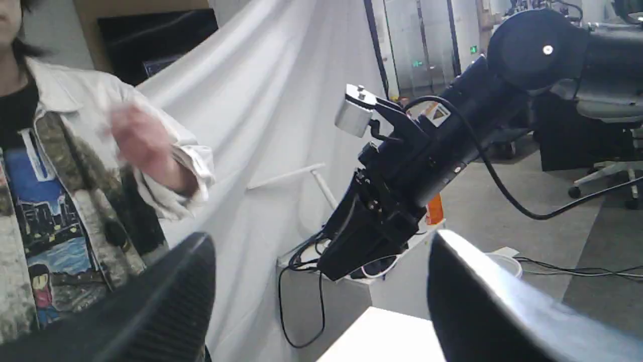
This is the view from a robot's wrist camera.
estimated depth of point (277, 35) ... 1.61 m
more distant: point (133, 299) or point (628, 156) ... Point (628, 156)
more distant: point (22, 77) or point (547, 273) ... Point (547, 273)
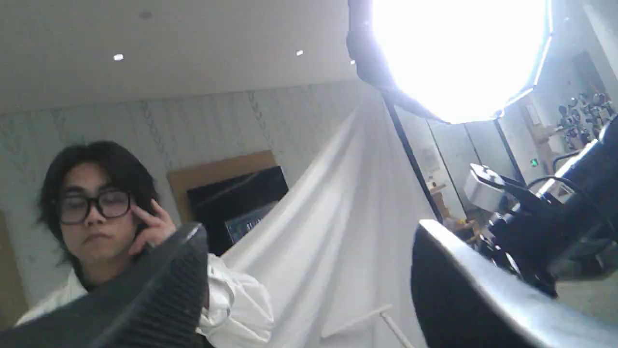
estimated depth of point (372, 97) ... 2.09 m
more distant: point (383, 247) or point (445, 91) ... Point (383, 247)
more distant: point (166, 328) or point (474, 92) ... Point (474, 92)
